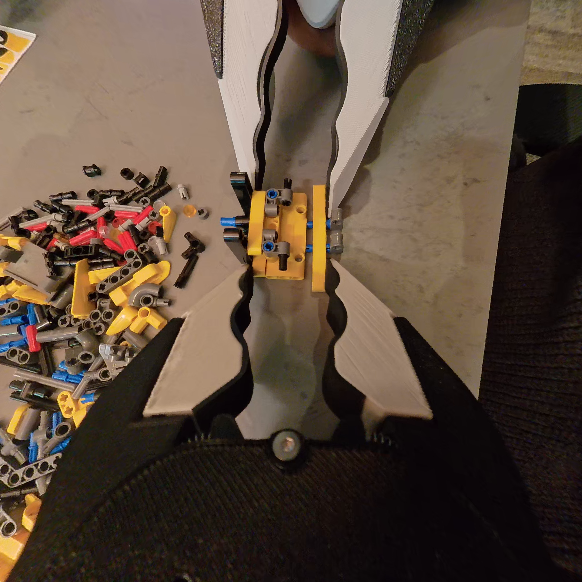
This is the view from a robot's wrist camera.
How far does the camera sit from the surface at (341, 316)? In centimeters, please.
~10 cm.
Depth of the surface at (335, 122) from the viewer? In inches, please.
~5 in.
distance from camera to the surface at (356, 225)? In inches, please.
~6 in.
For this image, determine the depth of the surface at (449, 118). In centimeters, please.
~17 cm.
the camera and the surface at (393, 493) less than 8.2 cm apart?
Yes.
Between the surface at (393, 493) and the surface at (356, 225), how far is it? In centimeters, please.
~14 cm.
